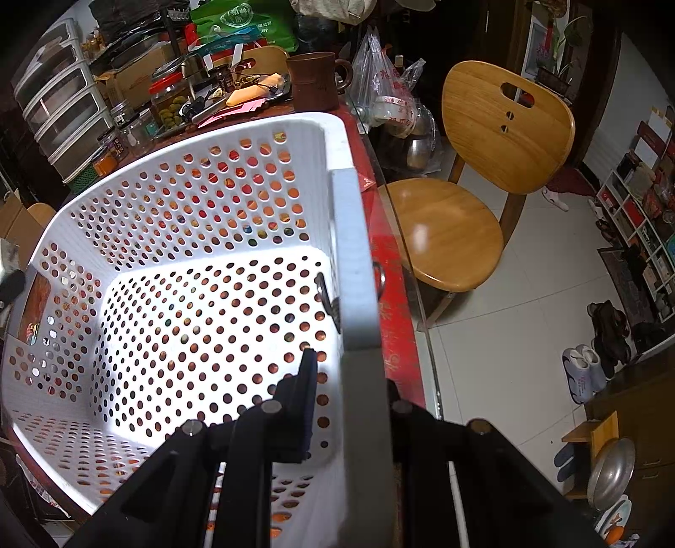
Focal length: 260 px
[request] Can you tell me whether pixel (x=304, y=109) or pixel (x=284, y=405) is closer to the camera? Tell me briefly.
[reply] Weighing pixel (x=304, y=109) against pixel (x=284, y=405) for camera distance, the nearer is pixel (x=284, y=405).
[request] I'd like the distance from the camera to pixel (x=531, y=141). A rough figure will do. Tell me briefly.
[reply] The distance from the camera to pixel (x=531, y=141) is 44 cm.
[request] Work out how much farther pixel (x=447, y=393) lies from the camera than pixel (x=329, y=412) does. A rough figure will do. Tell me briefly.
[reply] The distance from the camera to pixel (x=447, y=393) exceeds that to pixel (x=329, y=412) by 67 cm.
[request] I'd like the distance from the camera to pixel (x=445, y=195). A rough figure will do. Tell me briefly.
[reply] Pixel (x=445, y=195) sits 78 cm from the camera.
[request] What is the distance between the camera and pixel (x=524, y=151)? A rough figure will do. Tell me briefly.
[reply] In camera coordinates, pixel (x=524, y=151) has a depth of 47 cm.
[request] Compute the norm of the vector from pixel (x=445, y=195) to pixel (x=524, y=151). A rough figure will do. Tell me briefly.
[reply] Between pixel (x=445, y=195) and pixel (x=524, y=151), the distance is 33 cm.
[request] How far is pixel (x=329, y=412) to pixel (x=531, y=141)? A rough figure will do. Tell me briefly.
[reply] The distance from pixel (x=329, y=412) to pixel (x=531, y=141) is 74 cm.
